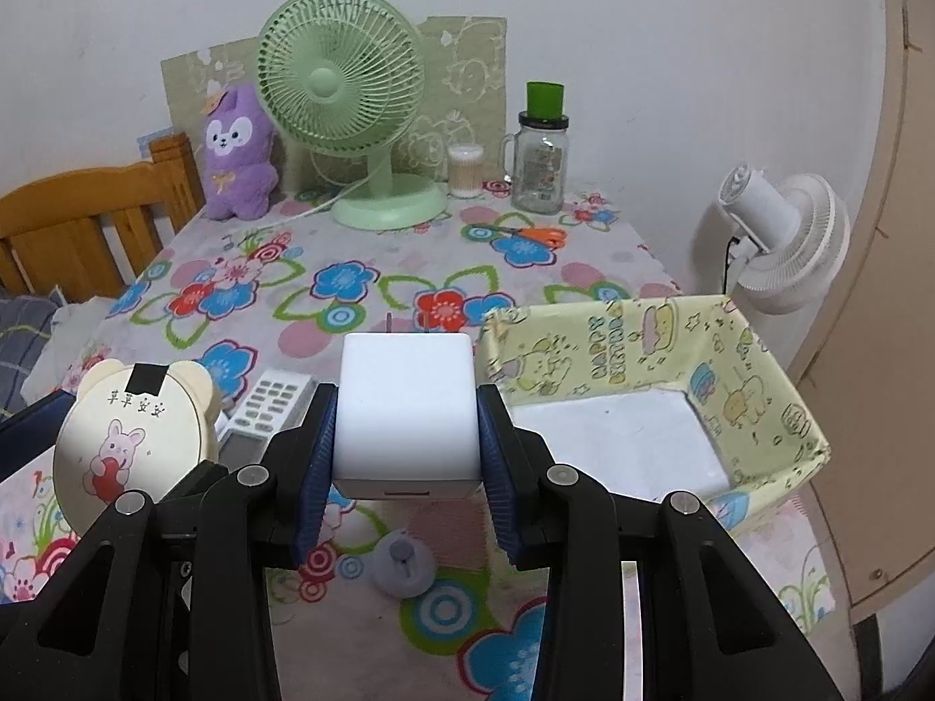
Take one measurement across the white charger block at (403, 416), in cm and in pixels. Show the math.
Physical span ≈ 3.7 cm
Opposite edges: (337, 416), (478, 416)
Span in pixels = 478 - 337 = 141 px
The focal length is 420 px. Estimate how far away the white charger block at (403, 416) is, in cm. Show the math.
Depth = focal length × physical span / span in pixels = 420 × 3.7 / 141 = 11.0 cm
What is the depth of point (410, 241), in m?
0.530
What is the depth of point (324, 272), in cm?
48.2
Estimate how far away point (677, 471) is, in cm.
22.9
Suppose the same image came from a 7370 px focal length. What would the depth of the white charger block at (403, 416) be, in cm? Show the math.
Depth = focal length × physical span / span in pixels = 7370 × 3.7 / 141 = 193.4 cm
